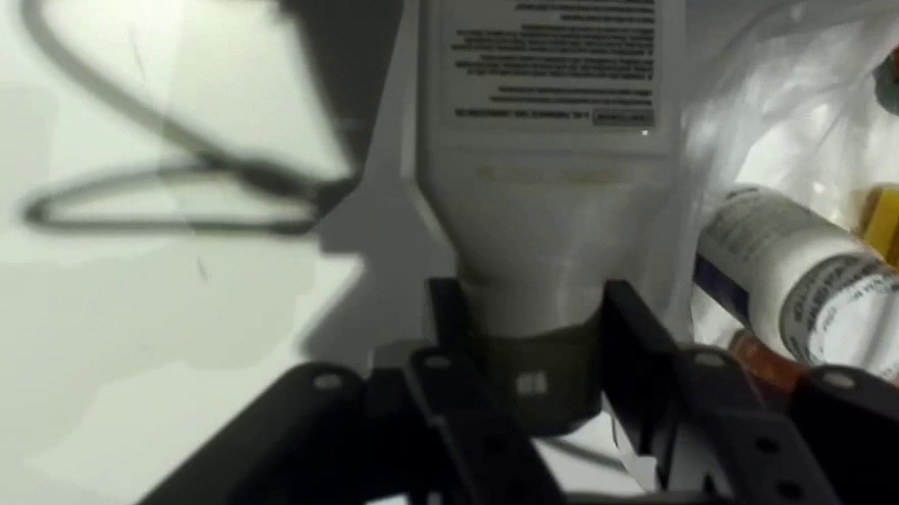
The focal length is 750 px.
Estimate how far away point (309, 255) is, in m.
0.288
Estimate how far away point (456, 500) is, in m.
0.092
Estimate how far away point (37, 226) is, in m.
0.271
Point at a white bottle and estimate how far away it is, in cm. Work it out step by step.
Position in the image: (792, 274)
Edge pixels: (773, 349), (848, 233)
Apparent span = sqrt((848 - 773)**2 + (349 - 233)**2) = 138 px
True span ~ 4.5 cm
Distance = focal length * true span / apparent span = 750 * 4.5 / 138 = 24.5 cm
